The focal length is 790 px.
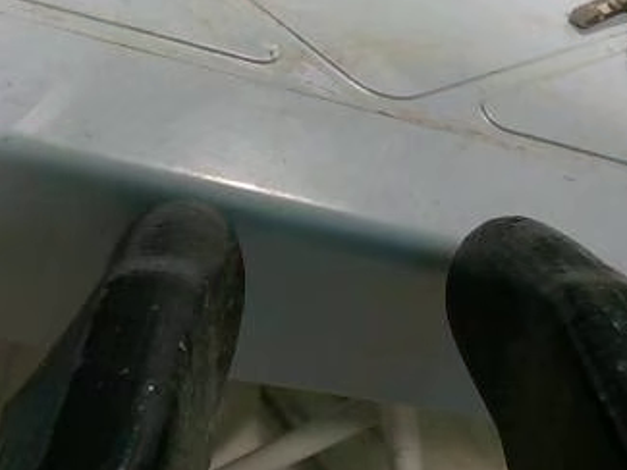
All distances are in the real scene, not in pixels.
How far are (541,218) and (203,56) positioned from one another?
0.059 metres

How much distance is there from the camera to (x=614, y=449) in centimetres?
6.4

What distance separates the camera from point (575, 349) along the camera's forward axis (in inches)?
2.81

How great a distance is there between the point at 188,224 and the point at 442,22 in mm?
84

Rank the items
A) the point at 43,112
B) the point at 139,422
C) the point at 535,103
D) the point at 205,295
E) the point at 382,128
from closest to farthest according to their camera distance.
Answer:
the point at 139,422 → the point at 205,295 → the point at 43,112 → the point at 382,128 → the point at 535,103

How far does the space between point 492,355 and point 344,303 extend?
0.029 m

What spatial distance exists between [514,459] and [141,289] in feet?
0.150

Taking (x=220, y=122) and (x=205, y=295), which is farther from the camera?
(x=220, y=122)

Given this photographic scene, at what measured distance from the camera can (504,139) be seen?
0.450 feet

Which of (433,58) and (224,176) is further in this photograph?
(433,58)

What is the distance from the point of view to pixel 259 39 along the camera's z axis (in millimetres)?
133

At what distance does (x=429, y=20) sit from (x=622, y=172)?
0.048 m

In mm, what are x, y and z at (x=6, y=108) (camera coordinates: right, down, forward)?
(-41, -17, 102)

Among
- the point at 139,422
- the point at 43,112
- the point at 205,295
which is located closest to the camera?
the point at 139,422

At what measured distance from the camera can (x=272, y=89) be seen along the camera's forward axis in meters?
0.124

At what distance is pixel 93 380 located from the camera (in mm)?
63

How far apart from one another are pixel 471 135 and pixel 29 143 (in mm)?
73

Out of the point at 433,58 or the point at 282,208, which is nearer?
the point at 282,208

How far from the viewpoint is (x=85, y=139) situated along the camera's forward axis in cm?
10.3

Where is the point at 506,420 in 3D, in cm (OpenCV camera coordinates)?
(2.2, 2.2, 9.4)

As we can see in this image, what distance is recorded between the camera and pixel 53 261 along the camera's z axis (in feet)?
0.367

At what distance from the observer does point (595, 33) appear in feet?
0.588

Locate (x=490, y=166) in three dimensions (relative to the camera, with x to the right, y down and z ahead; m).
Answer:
(0.029, -0.011, 0.130)
